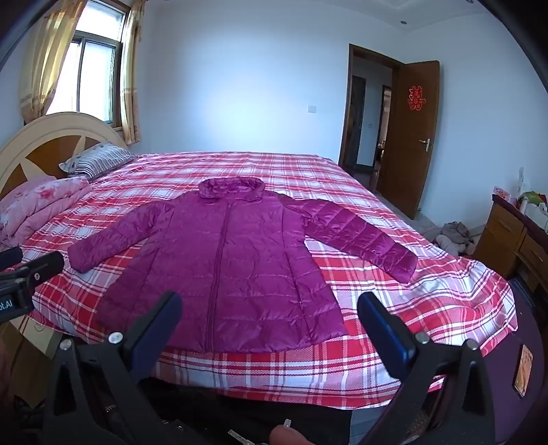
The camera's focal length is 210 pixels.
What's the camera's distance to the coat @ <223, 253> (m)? Estimated at 0.446 meters.
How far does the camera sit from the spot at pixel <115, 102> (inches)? The spot at pixel <115, 102> sits about 54.9 inches away.
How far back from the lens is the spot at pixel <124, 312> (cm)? I'd estimate 31.0 centimeters.
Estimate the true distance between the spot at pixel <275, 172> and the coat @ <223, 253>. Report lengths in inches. Roughly 29.2 inches.
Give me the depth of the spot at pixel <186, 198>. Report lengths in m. Close to 0.666 meters.
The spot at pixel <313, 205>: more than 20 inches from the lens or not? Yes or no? Yes.
